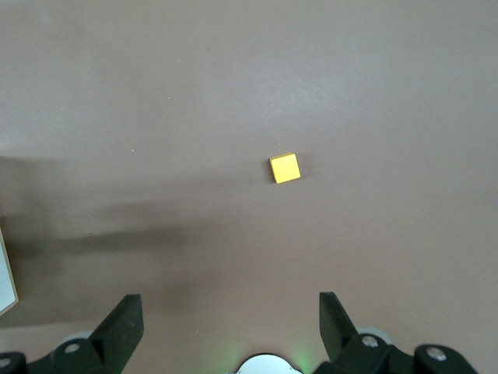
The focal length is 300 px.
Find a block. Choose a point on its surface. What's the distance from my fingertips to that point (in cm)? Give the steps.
Where the fingertips would meet: at (231, 298), depth ≈ 16.4 cm
Block: at (284, 164), depth ≈ 60.9 cm
Ahead = object depth - fingertip depth = 60.9 - 16.4 = 44.5 cm
Right of the fingertips ≈ 7.8 cm
Down from the fingertips ≈ -10.9 cm
Total distance = √(ahead² + right² + down²) = √(44.5² + 7.8² + (-10.9)²) = 46.5 cm
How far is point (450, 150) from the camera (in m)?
0.645
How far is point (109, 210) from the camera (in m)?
0.665
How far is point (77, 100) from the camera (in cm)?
62.1
